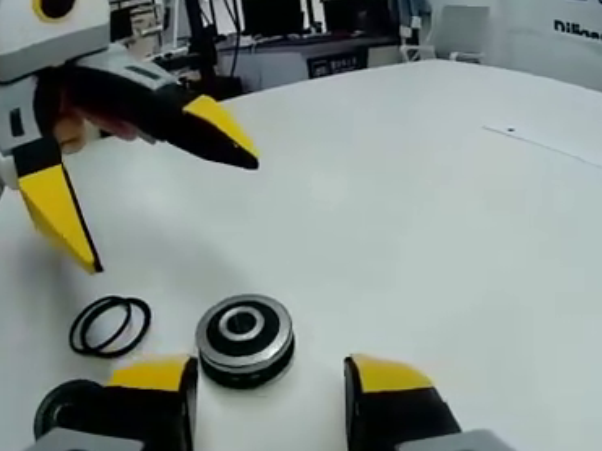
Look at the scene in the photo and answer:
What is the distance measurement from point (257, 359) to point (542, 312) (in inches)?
5.73

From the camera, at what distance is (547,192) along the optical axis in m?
0.240

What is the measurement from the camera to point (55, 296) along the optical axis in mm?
185

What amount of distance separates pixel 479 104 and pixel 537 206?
0.325 m

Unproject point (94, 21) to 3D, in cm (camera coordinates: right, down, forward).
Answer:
(-11.8, -11.9, 14.9)

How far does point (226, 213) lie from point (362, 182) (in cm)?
11.5

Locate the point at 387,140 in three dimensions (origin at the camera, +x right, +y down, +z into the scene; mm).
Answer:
(97, -93, 367)

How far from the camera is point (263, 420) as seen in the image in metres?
0.120

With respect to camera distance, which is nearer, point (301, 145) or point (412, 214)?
point (412, 214)

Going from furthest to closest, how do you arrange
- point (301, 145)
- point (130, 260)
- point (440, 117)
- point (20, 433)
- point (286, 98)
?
1. point (286, 98)
2. point (440, 117)
3. point (301, 145)
4. point (130, 260)
5. point (20, 433)

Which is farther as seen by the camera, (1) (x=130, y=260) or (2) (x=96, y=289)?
(1) (x=130, y=260)

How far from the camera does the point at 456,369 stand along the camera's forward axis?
130 mm

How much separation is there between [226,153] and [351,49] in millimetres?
2095

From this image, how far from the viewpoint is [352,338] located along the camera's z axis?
6.04 inches

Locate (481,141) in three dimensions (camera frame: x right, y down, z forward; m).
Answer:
(0.205, -0.088, 0.342)

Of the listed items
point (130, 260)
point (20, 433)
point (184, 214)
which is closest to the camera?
point (20, 433)

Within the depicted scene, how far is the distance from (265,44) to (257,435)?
7.888 ft

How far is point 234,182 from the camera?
310mm

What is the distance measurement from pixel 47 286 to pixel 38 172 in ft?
0.403

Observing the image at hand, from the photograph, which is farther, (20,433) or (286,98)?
(286,98)

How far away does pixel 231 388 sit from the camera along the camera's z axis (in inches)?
5.28

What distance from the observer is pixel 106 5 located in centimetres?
15.1

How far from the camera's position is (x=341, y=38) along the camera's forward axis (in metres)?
1.972
